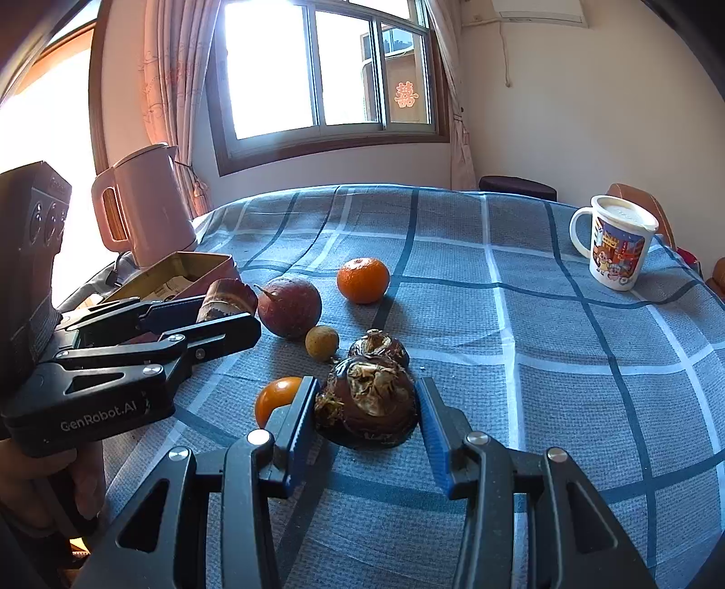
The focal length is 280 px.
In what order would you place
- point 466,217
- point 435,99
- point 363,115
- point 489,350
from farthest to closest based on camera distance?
point 435,99, point 363,115, point 466,217, point 489,350

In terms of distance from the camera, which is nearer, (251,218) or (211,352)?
(211,352)

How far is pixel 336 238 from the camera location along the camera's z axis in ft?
1.23

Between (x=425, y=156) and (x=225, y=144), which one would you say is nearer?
(x=225, y=144)

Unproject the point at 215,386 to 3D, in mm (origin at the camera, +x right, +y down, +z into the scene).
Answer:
(-112, 56, 181)

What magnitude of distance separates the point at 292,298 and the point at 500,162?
2.51 meters

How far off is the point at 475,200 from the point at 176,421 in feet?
1.43

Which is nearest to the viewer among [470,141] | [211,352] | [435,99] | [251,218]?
[211,352]

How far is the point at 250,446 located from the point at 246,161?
4.375 feet

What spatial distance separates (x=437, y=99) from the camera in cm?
171.2

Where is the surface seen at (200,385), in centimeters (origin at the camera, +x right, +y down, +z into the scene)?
(-12.8, 5.6, 18.2)

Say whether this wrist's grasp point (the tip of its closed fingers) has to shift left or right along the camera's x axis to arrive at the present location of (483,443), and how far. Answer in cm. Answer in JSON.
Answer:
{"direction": "right", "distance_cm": 3.4}

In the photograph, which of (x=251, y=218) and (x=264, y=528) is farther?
(x=251, y=218)

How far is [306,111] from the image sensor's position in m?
1.23

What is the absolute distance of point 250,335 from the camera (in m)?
0.14

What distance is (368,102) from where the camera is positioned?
4.772 feet

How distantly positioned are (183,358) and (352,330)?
0.474 ft

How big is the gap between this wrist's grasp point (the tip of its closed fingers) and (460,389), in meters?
0.07

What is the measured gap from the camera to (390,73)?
144.1cm

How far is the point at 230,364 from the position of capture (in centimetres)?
20.1

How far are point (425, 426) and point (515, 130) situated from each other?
2558 millimetres

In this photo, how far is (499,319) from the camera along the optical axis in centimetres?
21.6

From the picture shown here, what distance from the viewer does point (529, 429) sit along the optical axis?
0.436 ft

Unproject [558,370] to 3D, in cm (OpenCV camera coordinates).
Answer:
(14.1, 4.3, 16.5)

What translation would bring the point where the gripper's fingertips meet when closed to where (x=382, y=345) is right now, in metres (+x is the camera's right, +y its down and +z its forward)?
(0.009, -0.015, 0.050)

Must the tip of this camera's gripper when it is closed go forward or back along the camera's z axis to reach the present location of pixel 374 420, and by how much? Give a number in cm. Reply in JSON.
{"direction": "back", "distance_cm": 3.2}

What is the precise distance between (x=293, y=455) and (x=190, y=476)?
3.2 centimetres
